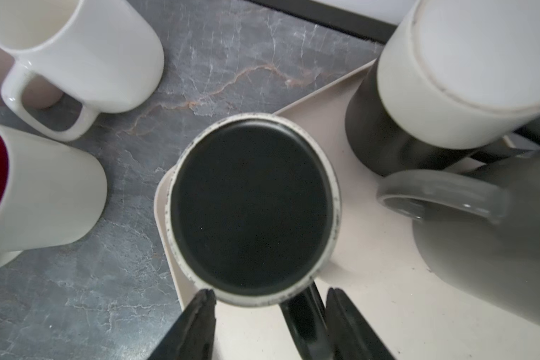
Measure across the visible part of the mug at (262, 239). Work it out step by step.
Actual size ≈ 7.4 cm
Opposite edges: (166, 233), (335, 244)
Size in the image = √((335 - 166)² + (244 - 233)²) = 169 px
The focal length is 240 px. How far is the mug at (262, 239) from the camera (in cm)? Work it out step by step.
Depth = focal length × actual size / size in the image = 240 × 7.4 / 169 = 10.5 cm
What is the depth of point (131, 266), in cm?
21.0
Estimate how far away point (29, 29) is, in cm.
18.7
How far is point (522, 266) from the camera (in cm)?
9.0
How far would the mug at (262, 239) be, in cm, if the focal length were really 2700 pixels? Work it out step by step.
Depth = focal length × actual size / size in the image = 2700 × 7.4 / 169 = 118.2 cm
